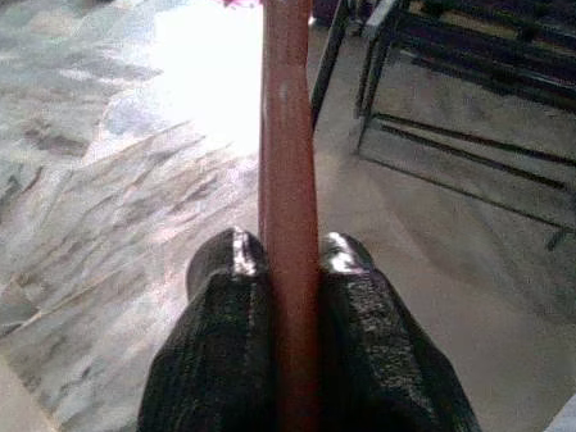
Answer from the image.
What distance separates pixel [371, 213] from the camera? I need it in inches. 42.0 in.
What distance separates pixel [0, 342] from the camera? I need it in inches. 30.1 in.
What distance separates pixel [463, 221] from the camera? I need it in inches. 42.6 in.
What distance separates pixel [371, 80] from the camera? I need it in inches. 44.0 in.
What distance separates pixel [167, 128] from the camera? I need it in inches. 46.5 in.
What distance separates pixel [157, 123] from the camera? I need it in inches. 46.8 in.
